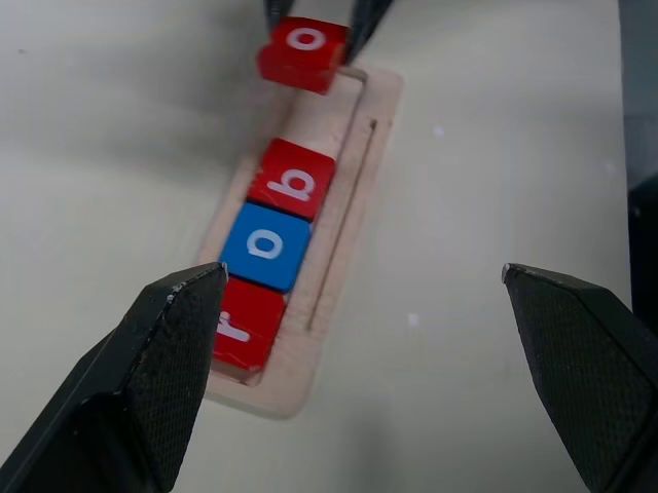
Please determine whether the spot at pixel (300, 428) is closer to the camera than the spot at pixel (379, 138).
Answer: yes
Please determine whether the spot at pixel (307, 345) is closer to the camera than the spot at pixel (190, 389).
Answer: no
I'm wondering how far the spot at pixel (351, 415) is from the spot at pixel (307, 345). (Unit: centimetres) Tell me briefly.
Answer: Approximately 3.1 cm.
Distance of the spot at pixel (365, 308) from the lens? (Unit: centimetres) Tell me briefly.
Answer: About 16.6 cm.
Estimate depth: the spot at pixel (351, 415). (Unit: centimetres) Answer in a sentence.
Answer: That's 15.2 cm.
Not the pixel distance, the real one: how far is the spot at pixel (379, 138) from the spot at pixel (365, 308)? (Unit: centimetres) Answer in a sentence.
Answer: It comes to 8.1 cm.
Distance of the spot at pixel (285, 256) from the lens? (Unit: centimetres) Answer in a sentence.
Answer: I'd say 16.3 cm.
